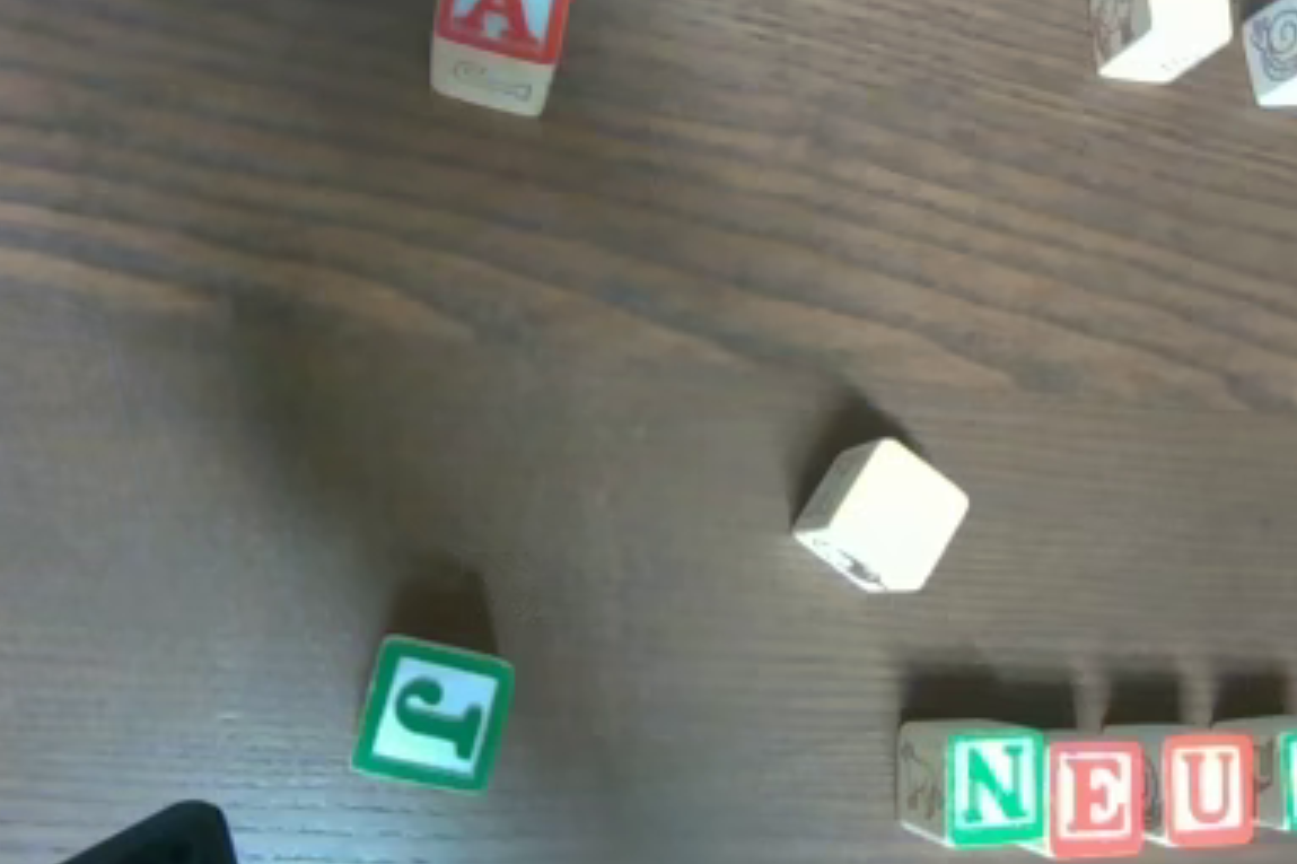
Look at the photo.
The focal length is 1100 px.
[INFO] the green cube located at column 438, row 696 z distance from camera: 0.25 metres.
[INFO] range the pale-sided cube located at column 1159, row 5 to the green cube located at column 438, row 696: 0.29 metres.
[INFO] required jaw opening for the green cube located at column 438, row 696: 0.03 metres.
